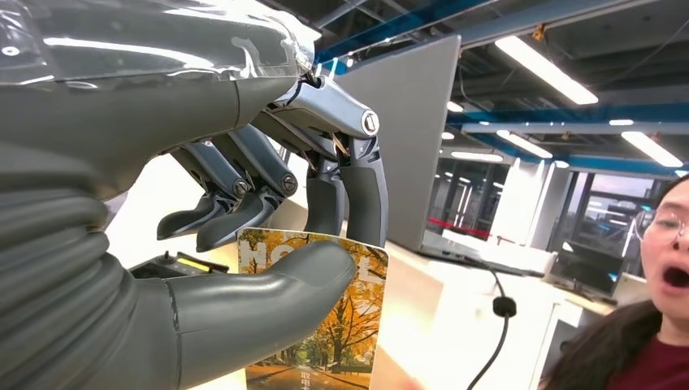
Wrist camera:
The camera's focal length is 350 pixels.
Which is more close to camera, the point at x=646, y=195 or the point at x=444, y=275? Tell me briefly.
It's the point at x=444, y=275.
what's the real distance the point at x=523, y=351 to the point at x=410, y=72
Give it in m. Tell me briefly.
It's about 0.382 metres.
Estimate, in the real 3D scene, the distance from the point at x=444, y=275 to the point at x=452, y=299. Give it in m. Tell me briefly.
Looks like 0.026 metres.
